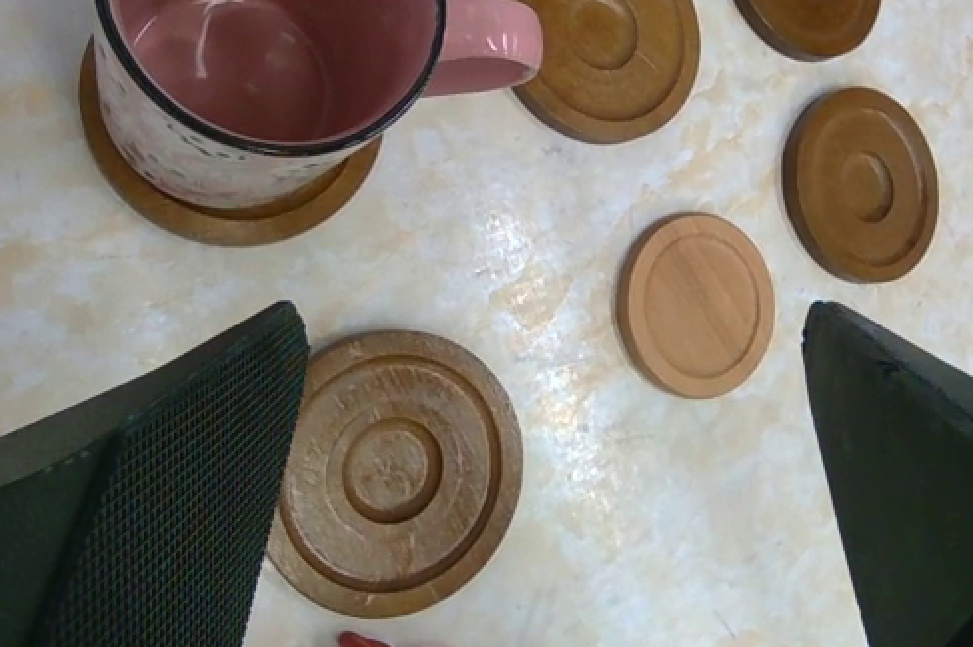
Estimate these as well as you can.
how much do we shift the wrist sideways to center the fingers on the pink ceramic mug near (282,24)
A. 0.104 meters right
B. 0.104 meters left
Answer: B
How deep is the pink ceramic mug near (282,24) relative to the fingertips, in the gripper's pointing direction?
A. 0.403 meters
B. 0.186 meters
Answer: B
